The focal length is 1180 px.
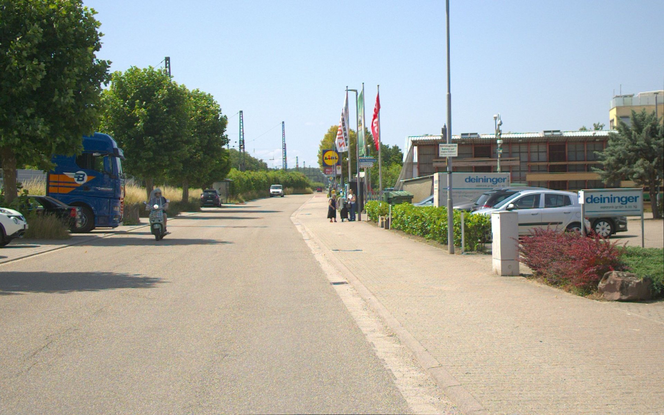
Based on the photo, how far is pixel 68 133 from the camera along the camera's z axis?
3696 cm

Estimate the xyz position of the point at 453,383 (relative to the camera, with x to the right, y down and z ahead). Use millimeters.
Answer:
(953, 1379, 9136)

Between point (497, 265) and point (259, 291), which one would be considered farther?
point (497, 265)

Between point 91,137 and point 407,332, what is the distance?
28.0 meters

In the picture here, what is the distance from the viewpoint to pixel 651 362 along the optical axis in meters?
10.2

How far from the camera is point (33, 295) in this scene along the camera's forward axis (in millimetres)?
17349

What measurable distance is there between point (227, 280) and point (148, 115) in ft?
170

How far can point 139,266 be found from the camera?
941 inches

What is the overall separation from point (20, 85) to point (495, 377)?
28.6 meters

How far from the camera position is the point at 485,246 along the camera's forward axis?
28140mm

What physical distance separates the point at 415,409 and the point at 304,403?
82 centimetres

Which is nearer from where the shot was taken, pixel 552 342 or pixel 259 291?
pixel 552 342

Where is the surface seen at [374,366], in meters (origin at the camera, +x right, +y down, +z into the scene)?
(0.39, 1.41, 10.35)

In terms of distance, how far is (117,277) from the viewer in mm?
20990

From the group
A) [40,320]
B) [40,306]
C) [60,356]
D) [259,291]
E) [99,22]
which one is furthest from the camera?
[99,22]

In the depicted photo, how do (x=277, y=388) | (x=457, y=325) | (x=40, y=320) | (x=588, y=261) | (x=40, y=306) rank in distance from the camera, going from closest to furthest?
(x=277, y=388) < (x=457, y=325) < (x=40, y=320) < (x=40, y=306) < (x=588, y=261)

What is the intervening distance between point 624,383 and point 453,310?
563cm

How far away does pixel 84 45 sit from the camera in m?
37.2

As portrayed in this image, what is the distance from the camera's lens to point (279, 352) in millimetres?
11145

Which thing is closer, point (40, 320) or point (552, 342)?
point (552, 342)

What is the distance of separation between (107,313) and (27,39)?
22.5 meters

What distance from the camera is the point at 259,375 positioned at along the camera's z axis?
9.74 meters

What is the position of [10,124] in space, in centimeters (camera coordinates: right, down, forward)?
(-978, -241, 3633)
